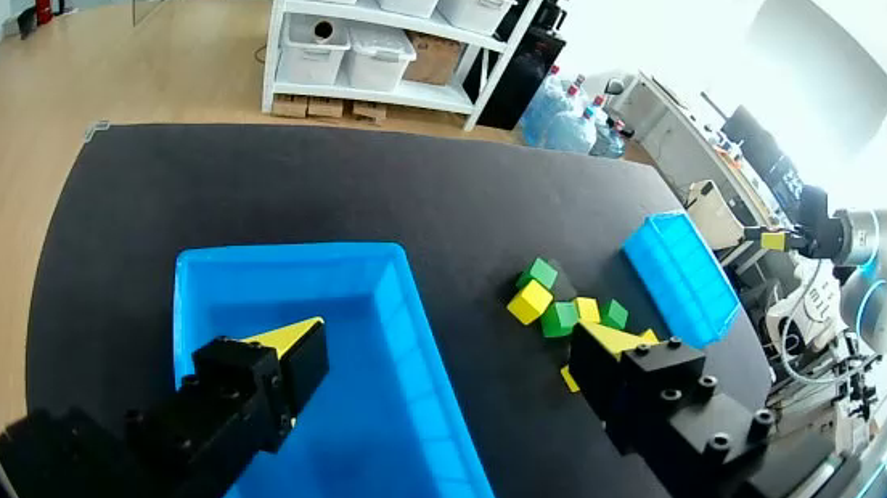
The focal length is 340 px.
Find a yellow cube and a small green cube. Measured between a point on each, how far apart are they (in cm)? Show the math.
Yellow cube: pixel (531, 302), depth: about 31.9 cm
Small green cube: pixel (616, 315), depth: about 35.1 cm
Difference in the image plane: about 12.3 cm
Depth difference = 35.1 - 31.9 = 3.2 cm
Distance = sqrt(difference in the image plane^2 + depth difference^2) = sqrt(12.3^2 + 3.2^2) = 12.7 cm
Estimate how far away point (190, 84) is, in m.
1.292
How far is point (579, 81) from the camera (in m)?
2.112
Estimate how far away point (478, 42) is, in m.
1.462
